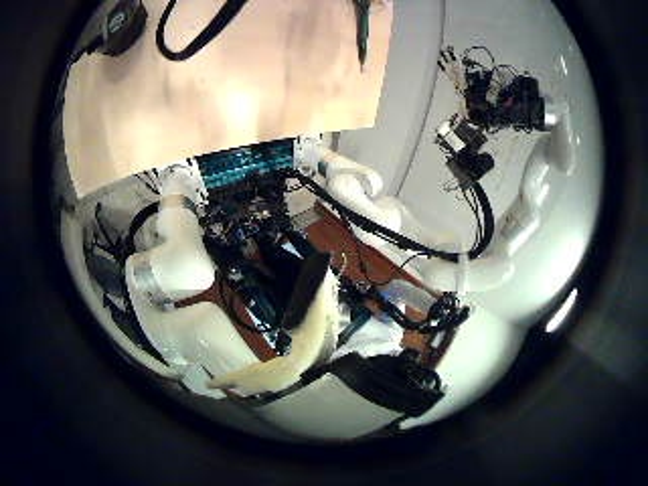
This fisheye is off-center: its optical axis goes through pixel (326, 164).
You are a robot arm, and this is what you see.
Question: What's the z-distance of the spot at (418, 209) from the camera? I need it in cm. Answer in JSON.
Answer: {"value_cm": 109.7}

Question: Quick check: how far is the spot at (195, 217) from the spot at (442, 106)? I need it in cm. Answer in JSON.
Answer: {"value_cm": 128.6}

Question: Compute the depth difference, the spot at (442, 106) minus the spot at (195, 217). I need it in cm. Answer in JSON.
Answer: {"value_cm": 57.9}

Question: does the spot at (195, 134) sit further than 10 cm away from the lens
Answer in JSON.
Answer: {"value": true}

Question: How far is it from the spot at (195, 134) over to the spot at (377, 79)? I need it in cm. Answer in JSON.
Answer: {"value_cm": 73.7}

